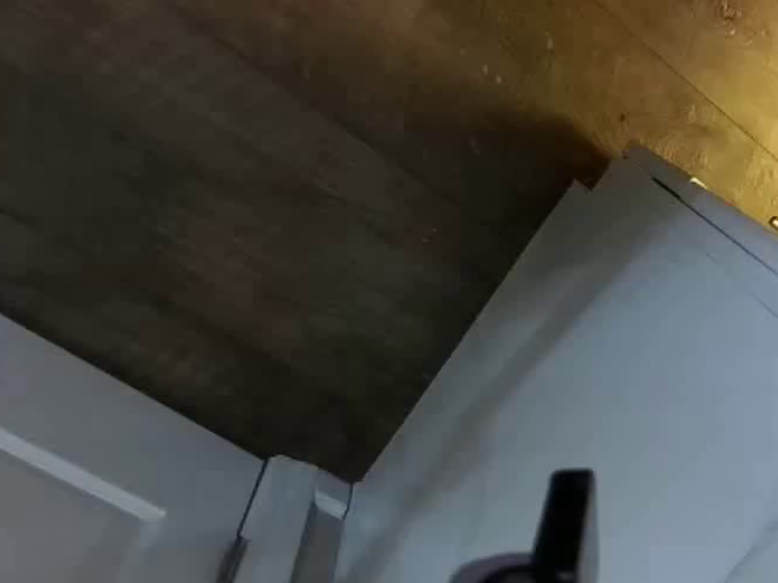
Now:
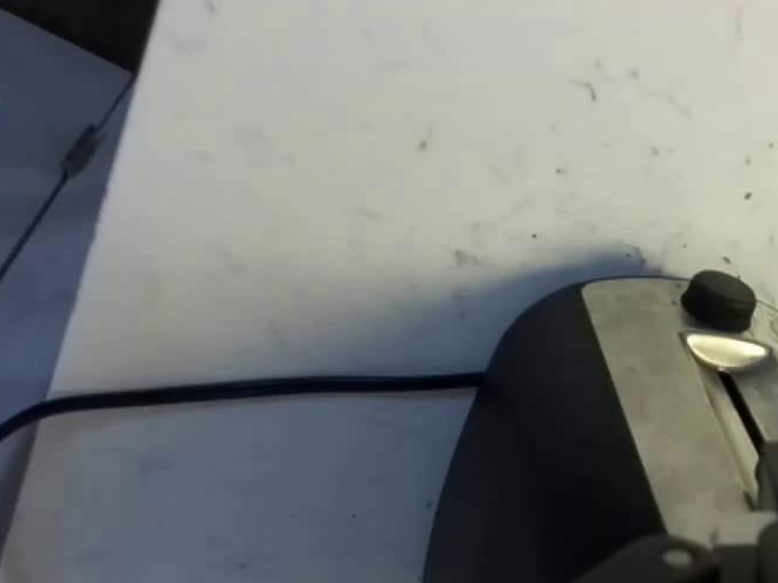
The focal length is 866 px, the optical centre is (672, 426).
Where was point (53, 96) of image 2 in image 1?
[204, 499]
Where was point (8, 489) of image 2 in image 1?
out of view
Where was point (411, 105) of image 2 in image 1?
out of view
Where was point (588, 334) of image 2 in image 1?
out of view
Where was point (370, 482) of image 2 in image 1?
out of view
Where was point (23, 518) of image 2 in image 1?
out of view
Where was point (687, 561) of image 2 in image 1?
on the gripper
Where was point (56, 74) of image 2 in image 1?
[207, 474]
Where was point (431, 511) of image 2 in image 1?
out of view
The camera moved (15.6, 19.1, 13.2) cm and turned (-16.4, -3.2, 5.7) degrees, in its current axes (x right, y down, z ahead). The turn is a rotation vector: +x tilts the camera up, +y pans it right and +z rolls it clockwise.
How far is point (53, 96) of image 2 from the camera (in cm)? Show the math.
Same point in image 1: (204, 499)
Lens distortion: small
Without the rotation = (204, 499) rotated by (16.4, 3.2, -5.7) degrees = (258, 294)
Disparity in x = 258 − 53 = 205 px
Pixels from centre = 258 − 672 = -414 px
Depth = (focal length × move right − pixels from centre × move ahead) / disparity = (866 × 15.6 − (-414) × 13.2) / 205 = (13509.6 − (-5464.8)) / 205 = 18974.4 / 205 = 92.6 cm
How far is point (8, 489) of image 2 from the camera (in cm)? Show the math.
Same point in image 1: out of view, so can't triangulate
Depth by eye ≈ 35.6 cm
